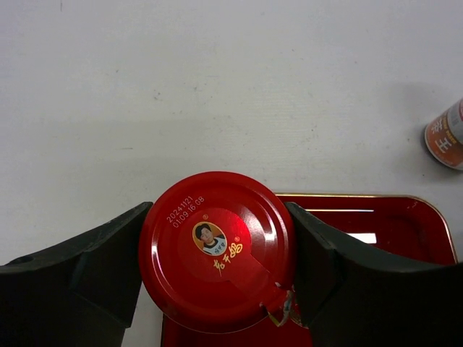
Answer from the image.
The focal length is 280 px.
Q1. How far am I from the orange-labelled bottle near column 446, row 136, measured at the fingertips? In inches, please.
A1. roughly 9.8 inches

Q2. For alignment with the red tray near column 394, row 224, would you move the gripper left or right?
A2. right

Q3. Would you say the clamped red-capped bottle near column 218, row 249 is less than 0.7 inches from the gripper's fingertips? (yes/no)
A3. no

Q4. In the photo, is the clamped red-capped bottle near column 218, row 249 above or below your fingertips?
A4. below

